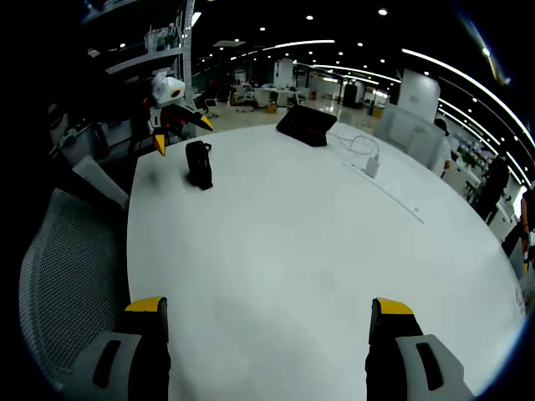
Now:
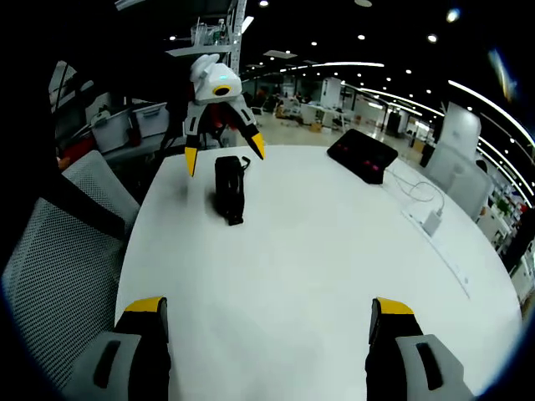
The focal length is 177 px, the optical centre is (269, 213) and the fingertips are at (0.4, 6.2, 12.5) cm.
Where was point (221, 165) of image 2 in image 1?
[190, 149]
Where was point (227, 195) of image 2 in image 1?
[198, 169]
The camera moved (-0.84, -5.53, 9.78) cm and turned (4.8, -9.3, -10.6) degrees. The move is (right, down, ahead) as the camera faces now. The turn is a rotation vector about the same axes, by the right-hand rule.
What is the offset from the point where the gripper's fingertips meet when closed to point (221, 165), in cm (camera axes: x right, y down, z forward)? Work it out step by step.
In image 1: (190, 149)
Lens distortion: too large to triangulate
Depth by eye ≈ 27.4 cm
Right of the camera ≈ -7.9 cm
Down from the camera ≈ -7.7 cm
Offset = (right, down, depth) - fingertips = (-7.9, -7.7, 27.4) - (0.4, 6.2, 12.5) = (-8.3, -13.9, 14.9) cm
Between the fingers? no
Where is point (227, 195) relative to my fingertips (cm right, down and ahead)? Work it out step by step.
In image 1: (198, 169)
Lens distortion: too large to triangulate
Depth by eye ≈ 27.5 cm
Right of the camera = (x - centre x) · depth / focal length = (227 - 269) · 27.5 / 177 = -6.5 cm
Down from the camera = (y - centre y) · depth / focal length = (195 - 213) · 27.5 / 177 = -2.8 cm
Offset = (right, down, depth) - fingertips = (-6.5, -2.8, 27.5) - (0.4, 6.2, 12.5) = (-6.9, -9.0, 15.0) cm
Between the fingers? no
